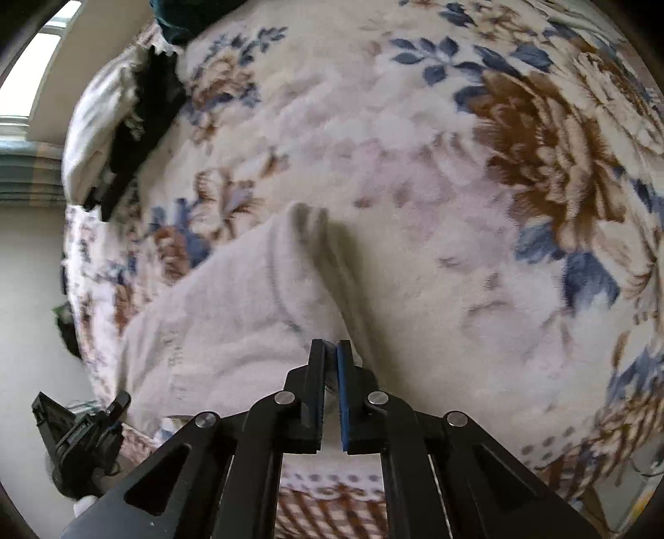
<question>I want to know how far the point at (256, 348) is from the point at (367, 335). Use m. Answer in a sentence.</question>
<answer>The distance of the point at (256, 348) from the point at (367, 335) is about 0.081m.</answer>
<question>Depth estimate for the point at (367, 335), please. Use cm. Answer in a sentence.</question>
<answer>The camera is separated from the point at (367, 335) by 18.8cm.</answer>
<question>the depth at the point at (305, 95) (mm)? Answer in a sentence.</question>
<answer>Along the camera's viewing axis, the point at (305, 95) is 206mm out.</answer>
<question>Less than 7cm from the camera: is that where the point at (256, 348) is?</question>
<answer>nope</answer>
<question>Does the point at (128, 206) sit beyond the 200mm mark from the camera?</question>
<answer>yep</answer>
